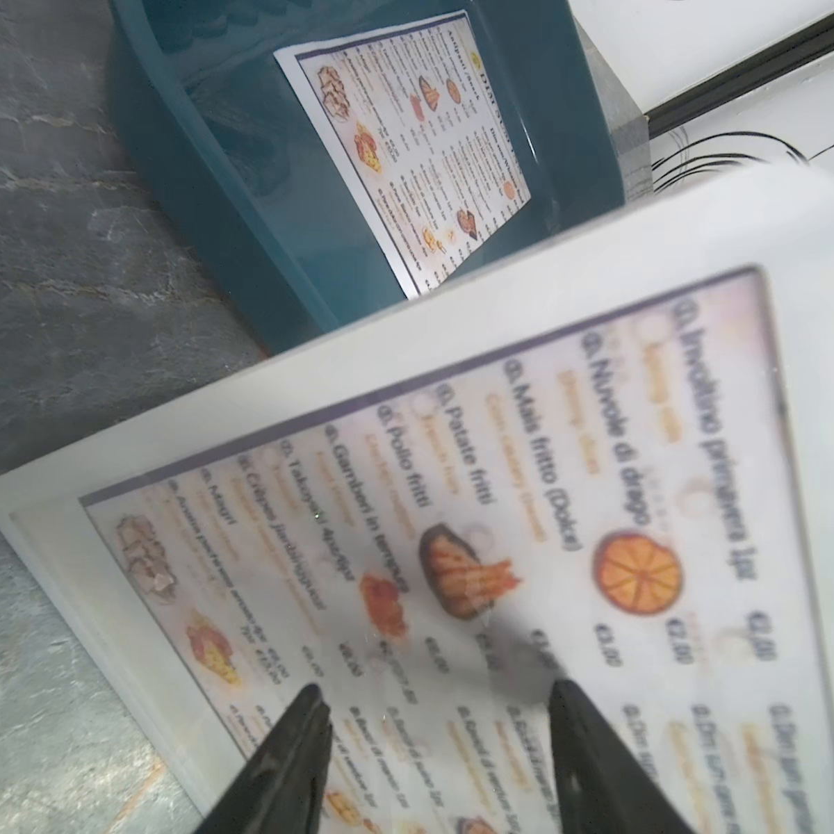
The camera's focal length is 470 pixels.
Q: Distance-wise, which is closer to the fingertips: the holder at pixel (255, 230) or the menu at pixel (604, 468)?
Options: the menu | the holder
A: the menu
